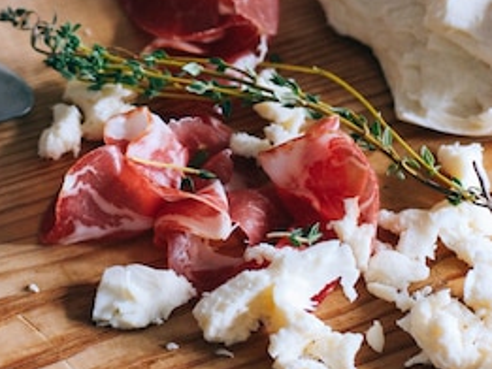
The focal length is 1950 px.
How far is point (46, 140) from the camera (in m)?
0.538
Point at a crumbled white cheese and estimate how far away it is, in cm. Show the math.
Position in the image: (287, 309)
Endpoints: (195, 307), (353, 298)
Size in pixels = sqrt((353 - 195)^2 + (307 - 298)^2) = 158 px
Actual size ≈ 4.0 cm
Depth = focal length * actual size / size in pixels = 1950 * 4.0 / 158 = 49.4 cm
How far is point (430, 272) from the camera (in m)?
0.519
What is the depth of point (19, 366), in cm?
49.9
